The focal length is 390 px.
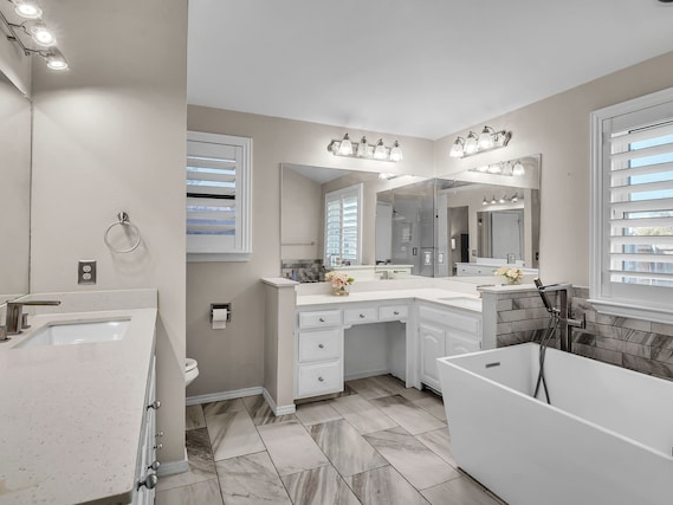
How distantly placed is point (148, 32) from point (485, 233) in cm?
296

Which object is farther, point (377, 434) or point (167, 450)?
point (377, 434)

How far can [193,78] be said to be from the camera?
277 centimetres

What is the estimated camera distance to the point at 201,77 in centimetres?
275

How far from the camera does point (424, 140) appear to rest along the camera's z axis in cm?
414

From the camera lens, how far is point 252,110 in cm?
335

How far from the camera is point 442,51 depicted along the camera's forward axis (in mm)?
2354

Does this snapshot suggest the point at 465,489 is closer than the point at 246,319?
Yes

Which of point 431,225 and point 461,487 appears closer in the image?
point 461,487

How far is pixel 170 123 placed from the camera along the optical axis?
2.11m

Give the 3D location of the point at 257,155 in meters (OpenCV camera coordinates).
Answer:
(-0.70, -0.86, 3.43)

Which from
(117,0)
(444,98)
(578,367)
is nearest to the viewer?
(117,0)

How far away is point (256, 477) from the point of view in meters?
2.22

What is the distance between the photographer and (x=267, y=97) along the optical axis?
308 centimetres

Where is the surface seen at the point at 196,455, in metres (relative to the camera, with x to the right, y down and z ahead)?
(-0.87, 1.27, 2.43)

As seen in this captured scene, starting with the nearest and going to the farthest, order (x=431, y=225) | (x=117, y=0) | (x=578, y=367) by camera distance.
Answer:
(x=117, y=0), (x=578, y=367), (x=431, y=225)

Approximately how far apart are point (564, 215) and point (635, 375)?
121 cm

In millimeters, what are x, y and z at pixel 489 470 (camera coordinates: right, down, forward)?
(809, 1153, 2043)

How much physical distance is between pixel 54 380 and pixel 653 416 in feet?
8.67

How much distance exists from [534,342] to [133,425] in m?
2.70

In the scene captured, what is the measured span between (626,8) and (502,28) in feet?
1.86

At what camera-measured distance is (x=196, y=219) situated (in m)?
3.20

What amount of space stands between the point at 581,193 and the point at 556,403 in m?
1.45
